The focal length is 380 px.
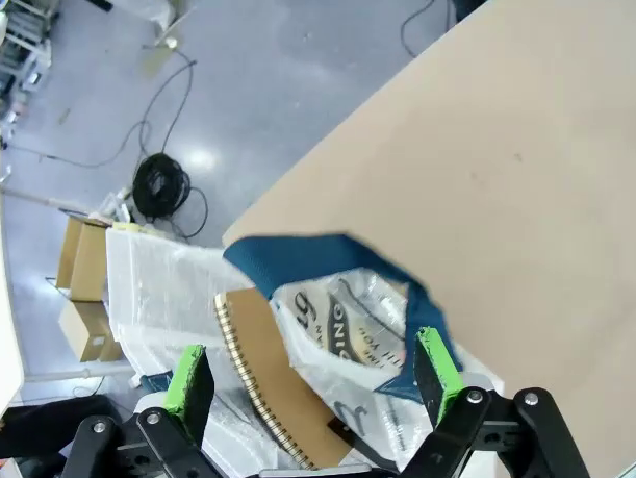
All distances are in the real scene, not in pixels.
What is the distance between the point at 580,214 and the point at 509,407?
0.364 meters

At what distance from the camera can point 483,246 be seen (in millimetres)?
400

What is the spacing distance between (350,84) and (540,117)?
49.59 inches

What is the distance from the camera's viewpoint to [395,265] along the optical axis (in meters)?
0.439

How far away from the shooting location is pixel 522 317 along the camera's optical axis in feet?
1.222

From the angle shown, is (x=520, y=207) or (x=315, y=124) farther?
(x=315, y=124)

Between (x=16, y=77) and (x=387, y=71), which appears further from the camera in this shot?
(x=16, y=77)

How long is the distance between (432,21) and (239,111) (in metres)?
0.998

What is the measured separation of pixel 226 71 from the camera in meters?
1.827

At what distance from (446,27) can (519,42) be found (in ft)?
3.974

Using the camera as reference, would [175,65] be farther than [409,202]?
Yes

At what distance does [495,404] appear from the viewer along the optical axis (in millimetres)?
94

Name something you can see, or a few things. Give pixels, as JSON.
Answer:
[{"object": "notebook", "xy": [270, 377]}]

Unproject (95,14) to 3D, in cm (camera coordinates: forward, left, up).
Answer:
(270.5, 212.9, 216.0)

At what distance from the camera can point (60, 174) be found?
2466mm

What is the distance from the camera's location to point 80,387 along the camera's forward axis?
206.2 centimetres

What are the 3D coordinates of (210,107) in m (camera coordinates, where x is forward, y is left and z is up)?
(1.837, 0.558, 0.684)

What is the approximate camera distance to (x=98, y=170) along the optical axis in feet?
7.252
